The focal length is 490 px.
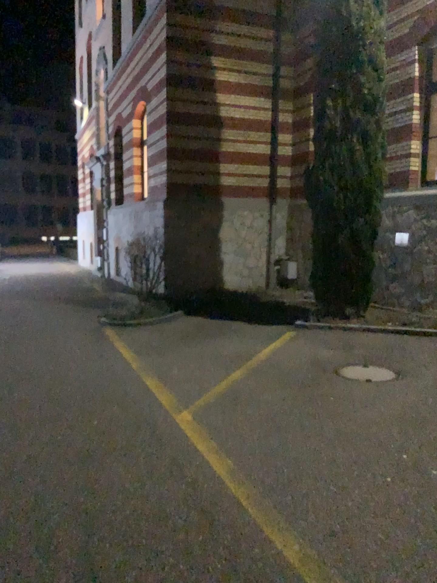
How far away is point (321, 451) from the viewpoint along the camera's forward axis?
11.3 feet

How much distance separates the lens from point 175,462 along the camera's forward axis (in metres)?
3.32

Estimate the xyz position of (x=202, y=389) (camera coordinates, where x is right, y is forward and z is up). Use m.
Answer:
(-0.15, 4.80, -1.02)

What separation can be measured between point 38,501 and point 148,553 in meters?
0.88

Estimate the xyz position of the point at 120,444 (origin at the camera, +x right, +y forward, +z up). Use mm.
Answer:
(-725, 3658, -1189)

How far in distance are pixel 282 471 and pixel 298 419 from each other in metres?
0.93

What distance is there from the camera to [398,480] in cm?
301

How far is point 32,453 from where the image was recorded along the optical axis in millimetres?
3531

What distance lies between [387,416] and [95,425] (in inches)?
94.4

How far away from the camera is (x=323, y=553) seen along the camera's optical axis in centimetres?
235

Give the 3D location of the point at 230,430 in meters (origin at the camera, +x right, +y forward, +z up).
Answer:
(0.10, 3.82, -1.14)

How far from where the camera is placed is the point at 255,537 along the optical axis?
2.49m

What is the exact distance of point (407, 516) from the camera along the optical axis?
8.63ft

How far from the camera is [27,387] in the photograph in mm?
4914

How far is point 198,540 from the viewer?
249 centimetres
